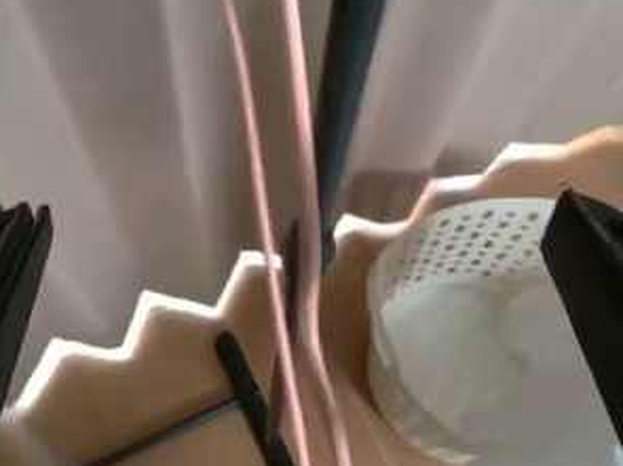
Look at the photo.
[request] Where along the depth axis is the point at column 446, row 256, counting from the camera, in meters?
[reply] 1.221 meters
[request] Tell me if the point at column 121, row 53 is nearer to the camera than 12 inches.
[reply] nope
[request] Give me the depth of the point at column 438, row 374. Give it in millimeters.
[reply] 1245 millimeters
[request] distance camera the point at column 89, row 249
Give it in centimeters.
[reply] 91.5 centimeters
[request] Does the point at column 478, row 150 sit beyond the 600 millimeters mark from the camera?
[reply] yep
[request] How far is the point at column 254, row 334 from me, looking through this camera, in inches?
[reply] 50.7 inches
